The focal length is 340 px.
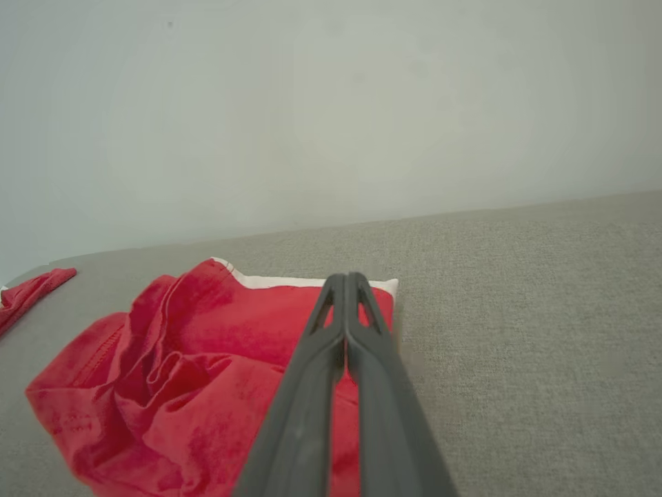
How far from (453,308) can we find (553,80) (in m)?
0.33

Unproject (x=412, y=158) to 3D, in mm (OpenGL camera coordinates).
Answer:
(113, 125, -478)

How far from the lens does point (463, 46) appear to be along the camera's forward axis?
395 millimetres

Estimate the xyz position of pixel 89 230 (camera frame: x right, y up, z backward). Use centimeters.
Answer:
(-50.9, 3.7, -75.5)

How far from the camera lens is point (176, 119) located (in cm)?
55.3

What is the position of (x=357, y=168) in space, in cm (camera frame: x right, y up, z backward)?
(4.0, 11.8, -50.9)

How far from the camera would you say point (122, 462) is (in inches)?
6.57

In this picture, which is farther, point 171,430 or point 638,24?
point 638,24

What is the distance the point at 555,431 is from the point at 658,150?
1.401 ft

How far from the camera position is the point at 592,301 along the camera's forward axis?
20.2cm

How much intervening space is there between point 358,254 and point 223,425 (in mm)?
213

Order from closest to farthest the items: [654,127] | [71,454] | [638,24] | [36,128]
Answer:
[71,454] → [638,24] → [654,127] → [36,128]

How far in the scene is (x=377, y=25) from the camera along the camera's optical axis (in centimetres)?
41.1

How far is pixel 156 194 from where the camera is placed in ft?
2.12

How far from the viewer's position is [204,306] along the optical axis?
0.24m

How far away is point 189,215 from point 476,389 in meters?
0.60

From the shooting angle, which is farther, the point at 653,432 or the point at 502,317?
the point at 502,317

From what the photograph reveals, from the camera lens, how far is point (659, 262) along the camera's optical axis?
21.2 centimetres

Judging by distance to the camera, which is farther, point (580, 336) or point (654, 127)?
point (654, 127)

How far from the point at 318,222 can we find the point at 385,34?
280 mm

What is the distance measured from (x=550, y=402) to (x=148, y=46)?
2.033 ft

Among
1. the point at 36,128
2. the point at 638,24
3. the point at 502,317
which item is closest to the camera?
the point at 502,317

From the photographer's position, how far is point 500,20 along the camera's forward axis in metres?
0.37
